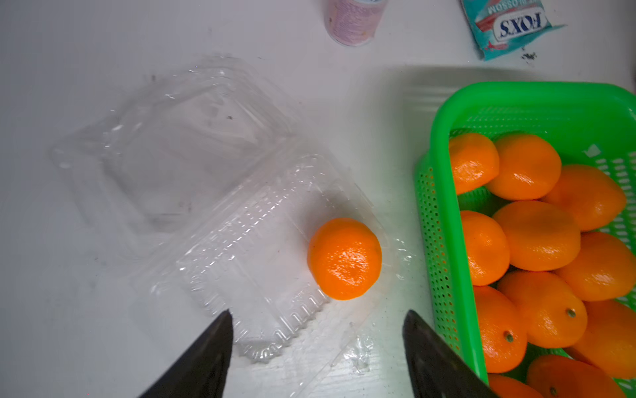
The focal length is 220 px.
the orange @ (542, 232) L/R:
right
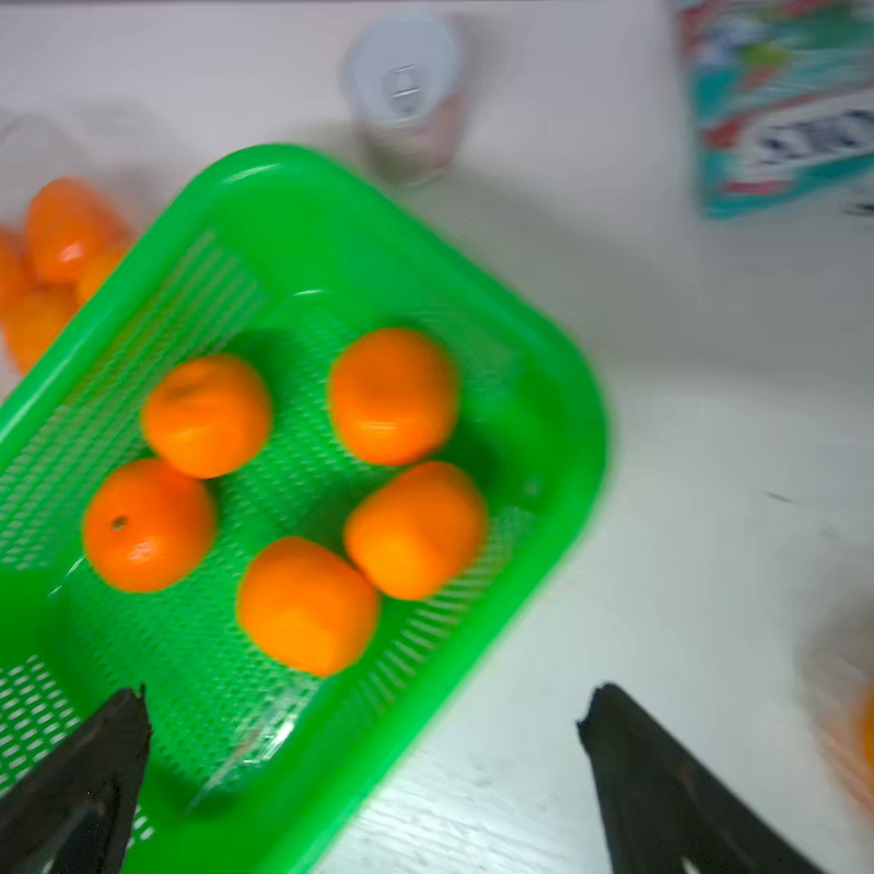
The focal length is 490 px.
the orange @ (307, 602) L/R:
left
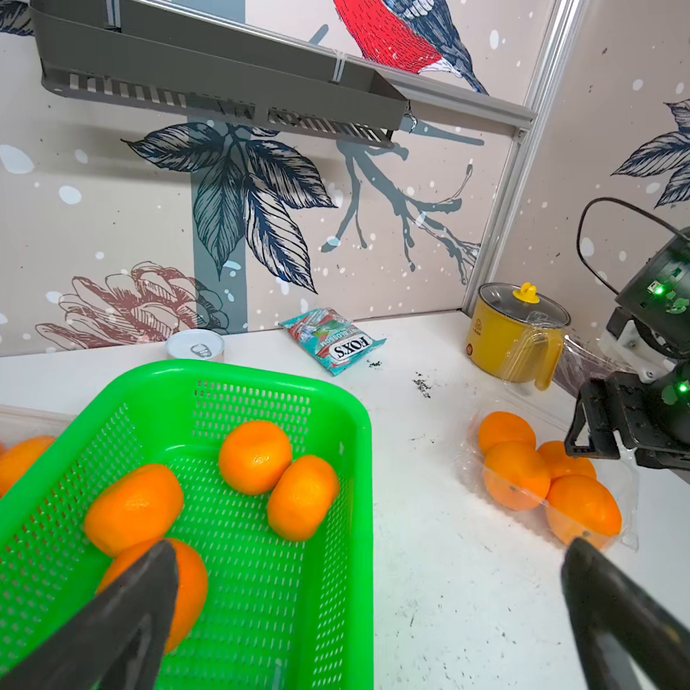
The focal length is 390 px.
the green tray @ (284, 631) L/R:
left
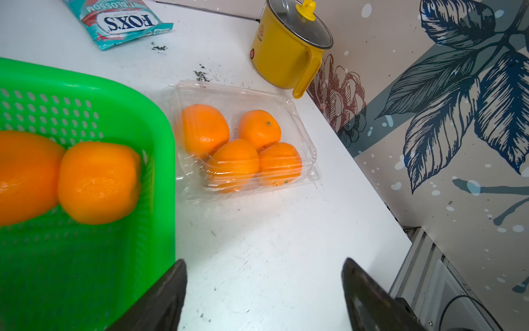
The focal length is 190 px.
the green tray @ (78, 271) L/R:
left
